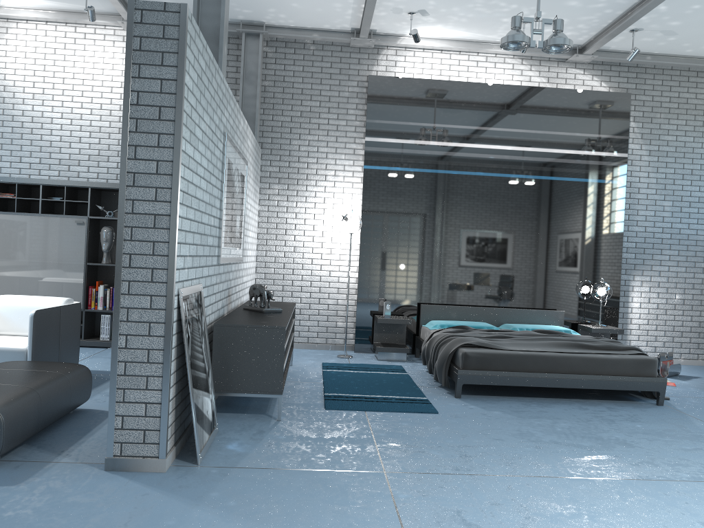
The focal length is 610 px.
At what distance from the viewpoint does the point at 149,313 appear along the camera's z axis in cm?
325

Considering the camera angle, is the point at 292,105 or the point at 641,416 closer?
the point at 641,416

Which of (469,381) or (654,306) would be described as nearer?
(469,381)

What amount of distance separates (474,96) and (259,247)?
333cm

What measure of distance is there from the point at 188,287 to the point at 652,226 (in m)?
6.66

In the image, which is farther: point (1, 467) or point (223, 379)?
point (223, 379)

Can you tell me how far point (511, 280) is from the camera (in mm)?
7796

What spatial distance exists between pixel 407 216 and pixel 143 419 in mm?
5013

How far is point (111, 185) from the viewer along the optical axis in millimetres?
7037

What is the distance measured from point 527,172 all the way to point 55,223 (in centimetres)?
575

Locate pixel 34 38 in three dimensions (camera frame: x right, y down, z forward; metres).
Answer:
(-3.93, -2.79, 7.55)

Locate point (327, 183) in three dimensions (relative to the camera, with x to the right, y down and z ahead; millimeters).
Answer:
(-312, -1031, 7785)

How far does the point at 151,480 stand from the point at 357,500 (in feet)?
3.50

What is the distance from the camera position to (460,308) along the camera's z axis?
7611mm

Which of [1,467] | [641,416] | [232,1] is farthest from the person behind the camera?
[232,1]

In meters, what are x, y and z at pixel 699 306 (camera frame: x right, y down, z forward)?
(4.62, 0.57, 8.10)

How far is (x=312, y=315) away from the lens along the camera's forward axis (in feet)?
25.6

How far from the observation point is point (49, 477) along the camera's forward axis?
3108 millimetres

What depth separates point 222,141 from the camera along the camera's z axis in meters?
4.64

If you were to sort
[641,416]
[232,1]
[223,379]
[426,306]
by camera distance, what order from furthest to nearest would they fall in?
1. [426,306]
2. [232,1]
3. [641,416]
4. [223,379]

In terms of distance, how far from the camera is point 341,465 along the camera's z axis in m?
3.50

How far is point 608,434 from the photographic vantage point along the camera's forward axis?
4477 mm

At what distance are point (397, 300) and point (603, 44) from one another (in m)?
3.93
